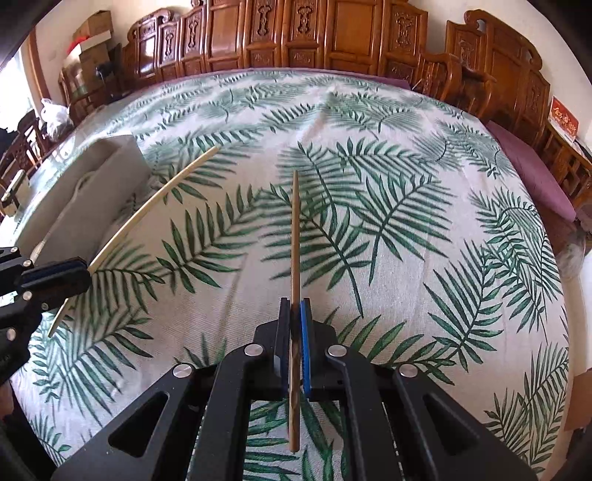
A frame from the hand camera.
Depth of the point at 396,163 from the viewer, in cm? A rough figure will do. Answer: That's 21 cm.
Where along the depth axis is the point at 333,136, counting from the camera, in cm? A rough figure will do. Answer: Maybe 24 cm.
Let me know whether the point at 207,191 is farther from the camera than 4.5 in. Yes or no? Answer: yes
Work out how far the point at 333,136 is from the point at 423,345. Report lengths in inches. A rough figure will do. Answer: It's about 9 in.
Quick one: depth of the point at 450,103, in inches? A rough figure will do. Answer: 16 in.
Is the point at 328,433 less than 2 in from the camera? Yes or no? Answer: no
